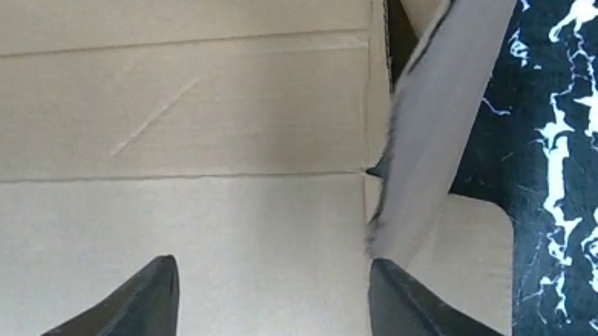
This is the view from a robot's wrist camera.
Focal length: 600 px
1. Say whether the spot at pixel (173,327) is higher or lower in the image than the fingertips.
Lower.
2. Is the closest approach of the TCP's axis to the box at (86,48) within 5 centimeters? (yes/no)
No.
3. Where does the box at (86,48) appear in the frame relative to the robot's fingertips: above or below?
Above.
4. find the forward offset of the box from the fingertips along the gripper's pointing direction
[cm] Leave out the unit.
14.9
